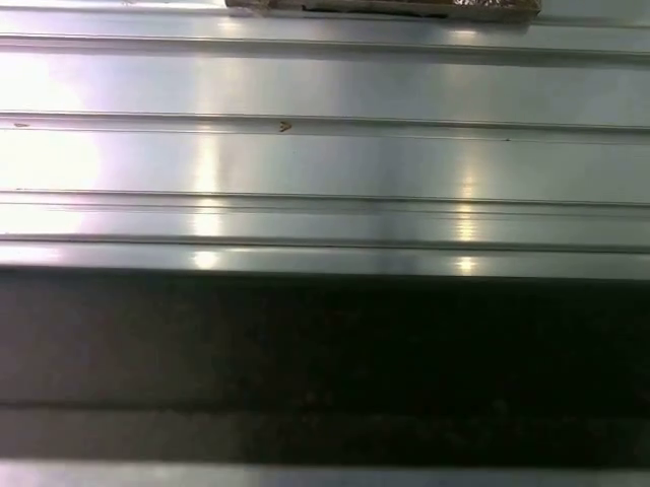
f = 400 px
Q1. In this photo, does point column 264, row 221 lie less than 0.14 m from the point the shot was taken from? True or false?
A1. false

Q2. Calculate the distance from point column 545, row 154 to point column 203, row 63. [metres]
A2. 0.184

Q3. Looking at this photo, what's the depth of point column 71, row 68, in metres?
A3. 0.206

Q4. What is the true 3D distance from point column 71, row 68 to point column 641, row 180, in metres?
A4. 0.301

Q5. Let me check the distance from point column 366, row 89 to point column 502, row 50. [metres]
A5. 0.075

